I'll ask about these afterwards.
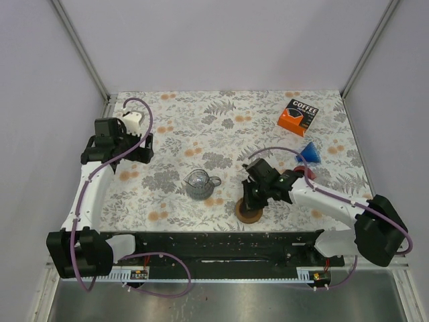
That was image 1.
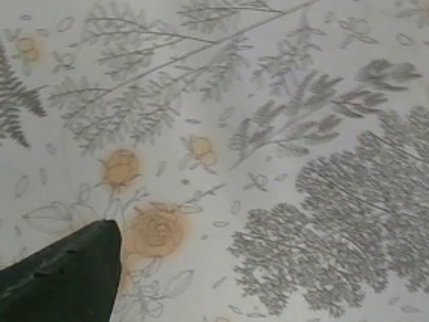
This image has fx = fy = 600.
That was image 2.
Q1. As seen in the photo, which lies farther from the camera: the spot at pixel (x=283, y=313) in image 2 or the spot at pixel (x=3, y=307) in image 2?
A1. The spot at pixel (x=283, y=313) in image 2.

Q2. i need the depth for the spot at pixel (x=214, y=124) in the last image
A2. 32.2 centimetres.

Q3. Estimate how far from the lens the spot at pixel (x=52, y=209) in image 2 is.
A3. 33.6 centimetres.

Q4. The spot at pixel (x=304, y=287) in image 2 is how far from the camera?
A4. 31.9 centimetres.

